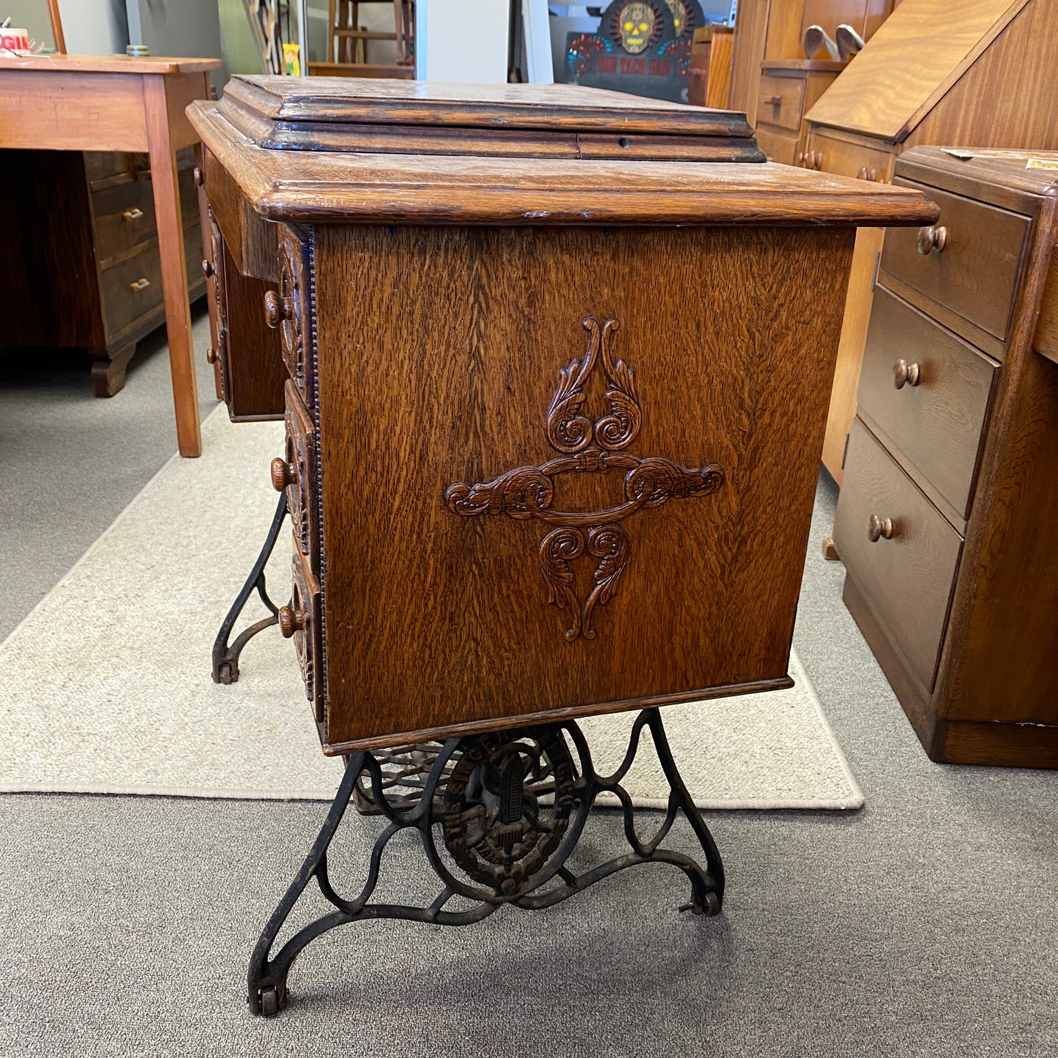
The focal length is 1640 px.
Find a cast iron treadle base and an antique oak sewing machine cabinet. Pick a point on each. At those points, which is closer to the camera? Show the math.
Cast iron treadle base: at (489, 836), depth ≈ 145.6 cm
Antique oak sewing machine cabinet: at (532, 395), depth ≈ 121.1 cm
Compare the depths: 121.1 < 145.6
Answer: antique oak sewing machine cabinet
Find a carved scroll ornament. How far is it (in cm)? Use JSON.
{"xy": [587, 459], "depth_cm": 123.9}
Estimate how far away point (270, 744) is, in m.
1.840
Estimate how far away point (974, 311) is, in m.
1.772
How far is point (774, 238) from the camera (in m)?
1.220
